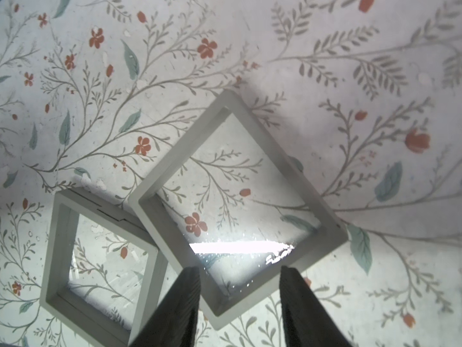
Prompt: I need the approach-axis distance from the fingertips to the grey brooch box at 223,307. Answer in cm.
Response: 3.1

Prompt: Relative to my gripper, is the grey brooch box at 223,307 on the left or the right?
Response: left

